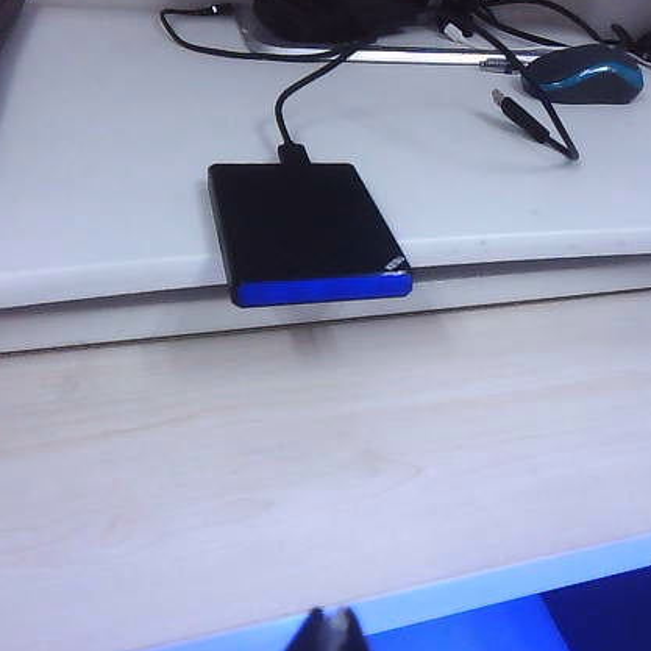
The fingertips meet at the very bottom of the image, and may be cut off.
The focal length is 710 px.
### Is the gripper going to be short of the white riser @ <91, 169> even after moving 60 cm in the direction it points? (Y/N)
N

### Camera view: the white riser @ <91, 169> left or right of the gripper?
left

